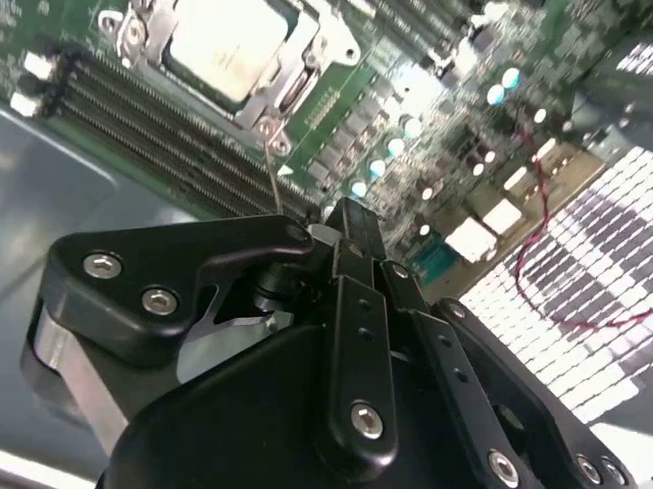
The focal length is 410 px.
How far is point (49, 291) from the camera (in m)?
0.068
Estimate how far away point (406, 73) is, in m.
0.195
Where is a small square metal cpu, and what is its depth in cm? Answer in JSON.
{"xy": [228, 41], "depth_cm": 18.0}
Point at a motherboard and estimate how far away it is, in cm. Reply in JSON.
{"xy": [411, 107], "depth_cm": 20.3}
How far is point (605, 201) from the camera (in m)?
0.172
